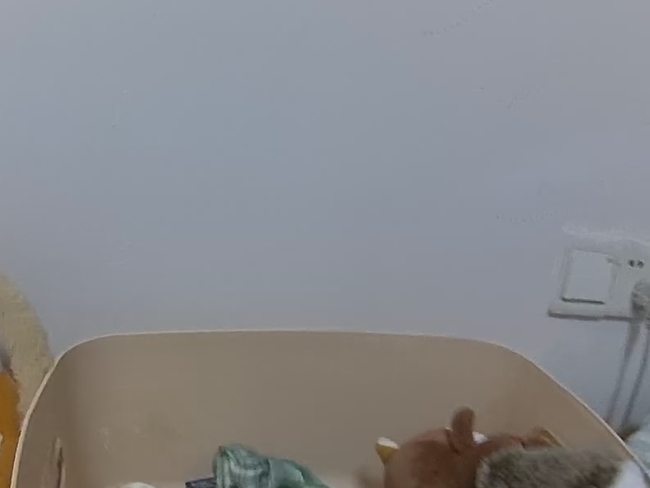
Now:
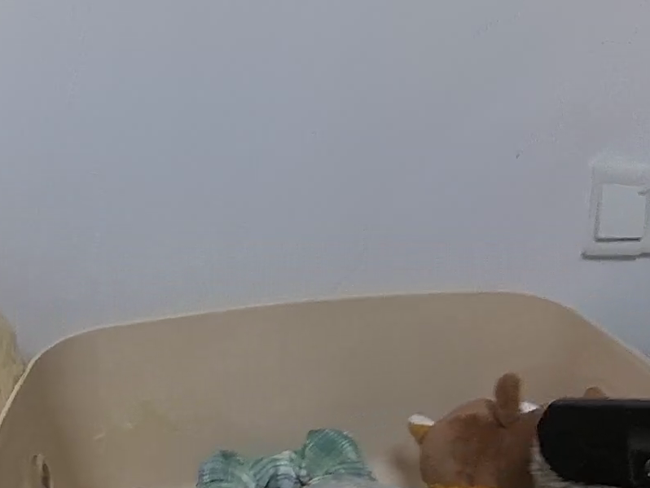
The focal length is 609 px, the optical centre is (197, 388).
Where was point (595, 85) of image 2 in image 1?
[576, 159]
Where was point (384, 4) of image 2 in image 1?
[394, 72]
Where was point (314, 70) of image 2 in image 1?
[324, 125]
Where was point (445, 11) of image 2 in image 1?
[448, 83]
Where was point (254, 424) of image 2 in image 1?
[240, 434]
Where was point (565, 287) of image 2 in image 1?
[529, 341]
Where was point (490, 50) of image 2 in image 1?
[484, 122]
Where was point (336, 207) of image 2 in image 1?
[329, 249]
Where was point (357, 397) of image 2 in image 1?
[333, 419]
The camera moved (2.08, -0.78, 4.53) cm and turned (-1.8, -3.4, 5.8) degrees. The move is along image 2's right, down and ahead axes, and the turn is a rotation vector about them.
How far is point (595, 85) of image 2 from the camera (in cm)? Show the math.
In image 1: (576, 159)
Lens distortion: too large to triangulate
Depth ≈ 38.6 cm
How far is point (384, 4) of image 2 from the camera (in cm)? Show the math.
In image 1: (394, 72)
Lens distortion: too large to triangulate
Depth ≈ 34.1 cm
